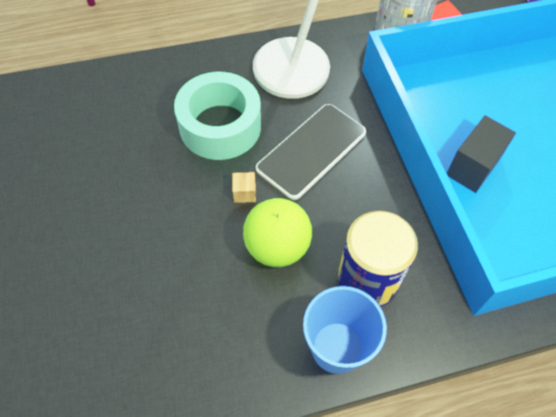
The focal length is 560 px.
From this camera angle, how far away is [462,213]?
0.638 meters

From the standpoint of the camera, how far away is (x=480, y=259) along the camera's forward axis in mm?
610

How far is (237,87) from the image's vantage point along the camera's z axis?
2.510 feet

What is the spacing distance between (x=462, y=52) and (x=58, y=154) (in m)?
0.609

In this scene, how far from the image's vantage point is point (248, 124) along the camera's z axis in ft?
2.408

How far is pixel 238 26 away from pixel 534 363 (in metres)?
1.445

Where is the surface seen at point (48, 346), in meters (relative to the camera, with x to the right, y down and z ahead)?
(-0.255, 0.153, 0.639)

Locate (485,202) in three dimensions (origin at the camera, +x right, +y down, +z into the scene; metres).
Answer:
(0.272, -0.008, 0.730)

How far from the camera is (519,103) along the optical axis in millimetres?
813

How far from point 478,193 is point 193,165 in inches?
15.02

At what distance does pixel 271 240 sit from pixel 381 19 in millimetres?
418

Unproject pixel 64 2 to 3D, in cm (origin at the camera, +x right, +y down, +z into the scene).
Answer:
(-77.1, -74.5, 206.8)

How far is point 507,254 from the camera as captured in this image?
2.271 ft

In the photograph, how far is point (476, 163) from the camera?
0.694 m

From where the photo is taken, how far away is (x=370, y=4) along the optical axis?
2.079m

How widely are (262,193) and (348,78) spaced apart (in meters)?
0.237

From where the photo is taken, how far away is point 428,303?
2.178 feet
